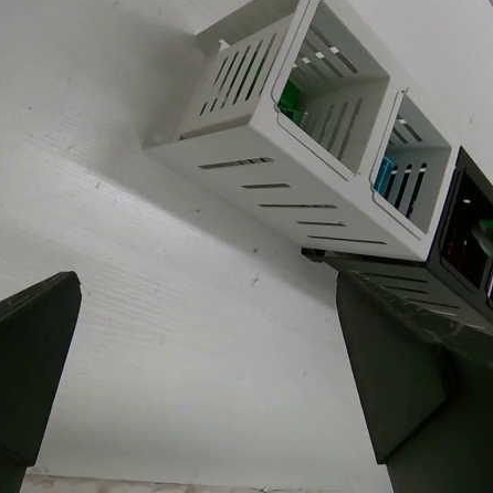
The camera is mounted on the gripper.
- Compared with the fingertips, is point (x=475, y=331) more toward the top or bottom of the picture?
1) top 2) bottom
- 2
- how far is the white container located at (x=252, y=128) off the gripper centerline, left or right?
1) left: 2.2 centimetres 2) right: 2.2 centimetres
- 2
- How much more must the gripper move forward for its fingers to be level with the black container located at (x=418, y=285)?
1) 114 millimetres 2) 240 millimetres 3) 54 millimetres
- 1
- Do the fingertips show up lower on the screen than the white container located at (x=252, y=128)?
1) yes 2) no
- 1
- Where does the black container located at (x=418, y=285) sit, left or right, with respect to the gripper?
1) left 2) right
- 2
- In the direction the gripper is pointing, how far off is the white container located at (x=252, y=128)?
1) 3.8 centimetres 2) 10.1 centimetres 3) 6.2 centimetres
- 2
